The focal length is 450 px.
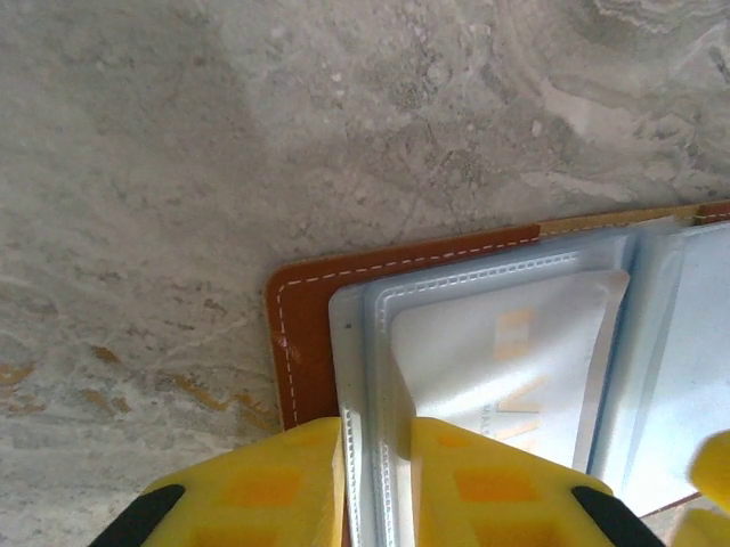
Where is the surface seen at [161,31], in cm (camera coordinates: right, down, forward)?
(-2.8, -3.3, 6.0)

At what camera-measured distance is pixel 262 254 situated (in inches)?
3.07

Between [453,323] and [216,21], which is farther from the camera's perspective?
[453,323]

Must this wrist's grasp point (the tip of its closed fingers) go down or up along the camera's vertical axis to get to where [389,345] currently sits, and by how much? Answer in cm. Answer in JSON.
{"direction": "up", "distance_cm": 2.1}

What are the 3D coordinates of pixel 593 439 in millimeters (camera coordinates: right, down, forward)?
(59, 44, 118)

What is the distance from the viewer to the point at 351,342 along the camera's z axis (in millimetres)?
85

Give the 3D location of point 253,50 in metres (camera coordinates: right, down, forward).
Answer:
(-0.017, -0.033, 0.065)

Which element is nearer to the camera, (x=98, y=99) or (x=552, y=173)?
(x=98, y=99)

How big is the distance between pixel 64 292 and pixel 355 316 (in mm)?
47

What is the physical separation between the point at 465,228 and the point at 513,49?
3.3cm

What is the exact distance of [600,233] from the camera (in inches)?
3.89

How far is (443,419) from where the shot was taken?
3.74 inches

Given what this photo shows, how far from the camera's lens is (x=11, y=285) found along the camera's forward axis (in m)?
0.066

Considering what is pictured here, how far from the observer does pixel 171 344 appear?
79mm

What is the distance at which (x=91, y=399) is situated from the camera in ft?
0.255

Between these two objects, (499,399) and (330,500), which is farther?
(499,399)

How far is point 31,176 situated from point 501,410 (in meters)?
0.096

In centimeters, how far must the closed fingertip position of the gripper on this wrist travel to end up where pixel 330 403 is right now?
1.3

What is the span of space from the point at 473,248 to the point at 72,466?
0.086 m

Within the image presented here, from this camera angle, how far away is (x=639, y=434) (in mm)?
119

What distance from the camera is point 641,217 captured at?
106 mm

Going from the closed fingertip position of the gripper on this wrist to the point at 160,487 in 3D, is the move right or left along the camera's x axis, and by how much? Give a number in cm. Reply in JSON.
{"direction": "left", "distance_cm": 3.1}

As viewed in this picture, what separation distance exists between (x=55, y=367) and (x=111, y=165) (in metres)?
0.035

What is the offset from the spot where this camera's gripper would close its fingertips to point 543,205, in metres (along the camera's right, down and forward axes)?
(0.036, -0.050, 0.002)
